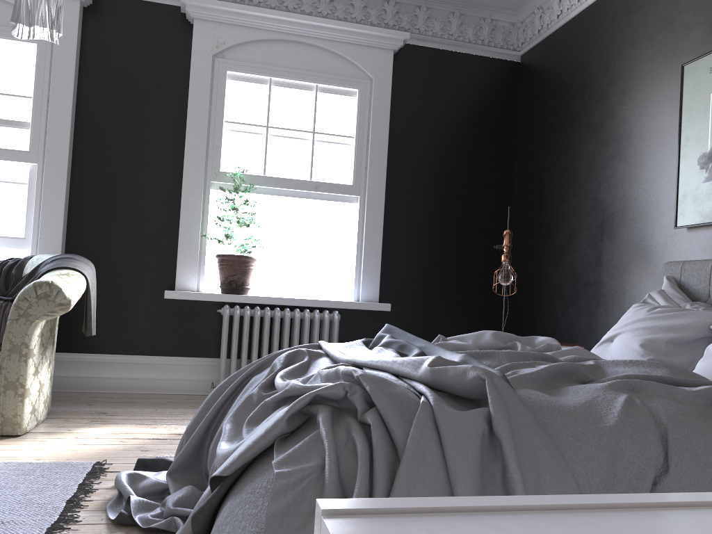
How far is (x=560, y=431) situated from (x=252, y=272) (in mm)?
3950

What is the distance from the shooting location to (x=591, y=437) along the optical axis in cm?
180

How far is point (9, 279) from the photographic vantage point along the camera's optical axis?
4.47 metres

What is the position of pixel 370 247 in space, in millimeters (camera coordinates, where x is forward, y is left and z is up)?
(5776, -134, 295)

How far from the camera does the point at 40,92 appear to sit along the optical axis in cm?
515

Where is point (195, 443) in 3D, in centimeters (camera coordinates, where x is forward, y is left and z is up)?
(279, 73, -74)

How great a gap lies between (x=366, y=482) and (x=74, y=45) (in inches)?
199

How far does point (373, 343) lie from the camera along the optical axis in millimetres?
2993

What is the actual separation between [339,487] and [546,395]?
2.68 feet

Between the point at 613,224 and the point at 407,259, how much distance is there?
1.98 metres

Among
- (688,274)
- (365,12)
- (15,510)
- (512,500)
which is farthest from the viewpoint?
(365,12)

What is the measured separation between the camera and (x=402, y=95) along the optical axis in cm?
602

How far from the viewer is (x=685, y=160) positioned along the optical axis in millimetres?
3947

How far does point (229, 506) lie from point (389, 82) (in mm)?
4889

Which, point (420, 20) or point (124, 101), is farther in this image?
point (420, 20)

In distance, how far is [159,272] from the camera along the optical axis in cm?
546

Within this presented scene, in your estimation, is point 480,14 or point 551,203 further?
point 480,14

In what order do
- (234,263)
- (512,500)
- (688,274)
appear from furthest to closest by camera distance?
(234,263) > (688,274) > (512,500)

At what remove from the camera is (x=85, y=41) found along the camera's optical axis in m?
5.35

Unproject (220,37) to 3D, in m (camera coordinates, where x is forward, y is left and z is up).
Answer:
(5.48, 1.20, 2.15)

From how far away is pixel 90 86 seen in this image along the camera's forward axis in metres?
5.35

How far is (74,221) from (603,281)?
173 inches

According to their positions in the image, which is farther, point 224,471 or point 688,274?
point 688,274
